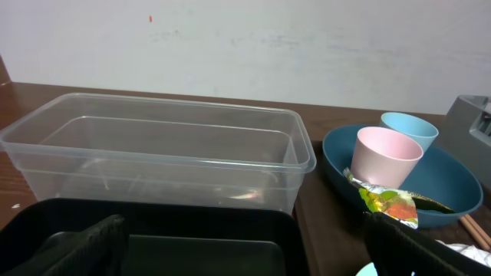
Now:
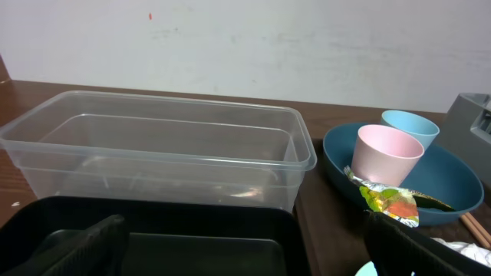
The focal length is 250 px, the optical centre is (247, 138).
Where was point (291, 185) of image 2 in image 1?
[290, 187]
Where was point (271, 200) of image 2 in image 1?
[271, 202]
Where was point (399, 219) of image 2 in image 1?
[399, 220]
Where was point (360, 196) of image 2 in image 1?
[359, 198]
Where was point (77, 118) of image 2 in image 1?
[77, 120]
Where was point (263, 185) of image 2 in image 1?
[263, 187]
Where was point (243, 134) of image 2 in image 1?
[243, 136]
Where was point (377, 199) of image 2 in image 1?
[376, 201]
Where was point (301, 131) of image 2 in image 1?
[300, 133]
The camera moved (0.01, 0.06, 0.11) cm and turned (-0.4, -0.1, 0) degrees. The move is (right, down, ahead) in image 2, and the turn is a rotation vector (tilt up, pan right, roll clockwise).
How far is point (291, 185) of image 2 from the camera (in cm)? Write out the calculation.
Same point in image 1: (290, 187)
Lens distortion: small
Without the rotation = (290, 187) rotated by (0.4, 0.1, 0) degrees = (290, 185)
Disparity in x = 290 − 291 = -1 px, too small to triangulate
Estimated depth ≈ 25.8 cm
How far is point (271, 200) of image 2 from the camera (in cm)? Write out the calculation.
Same point in image 1: (271, 202)
Lens distortion: small
Without the rotation = (271, 202) rotated by (0.4, 0.1, 0) degrees = (271, 200)
Disparity in x = 271 − 271 = 0 px, too small to triangulate
Estimated depth ≈ 27.4 cm
